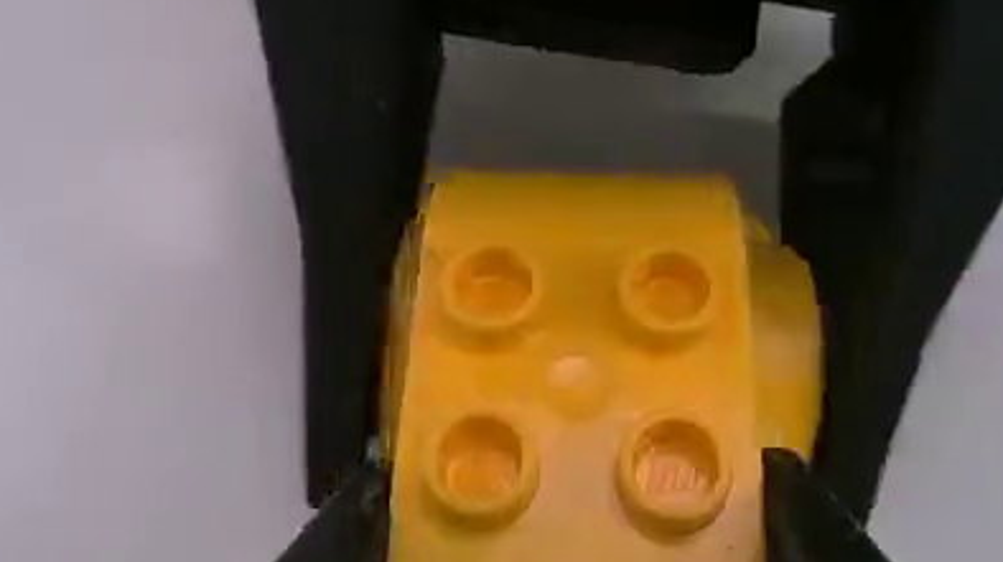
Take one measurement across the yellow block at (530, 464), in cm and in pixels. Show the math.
Actual size ≈ 3.2 cm
Edges: (396, 461), (760, 470)
Apparent size = √((760 - 396)² + (470 - 461)²) = 364 px
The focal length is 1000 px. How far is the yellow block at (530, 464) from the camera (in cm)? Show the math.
Depth = focal length × actual size / apparent size = 1000 × 3.2 / 364 = 8.8 cm
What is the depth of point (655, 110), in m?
0.188
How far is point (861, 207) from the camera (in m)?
0.122
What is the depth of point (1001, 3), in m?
0.110
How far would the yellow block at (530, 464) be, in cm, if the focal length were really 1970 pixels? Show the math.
Depth = focal length × actual size / apparent size = 1970 × 3.2 / 364 = 17.3 cm
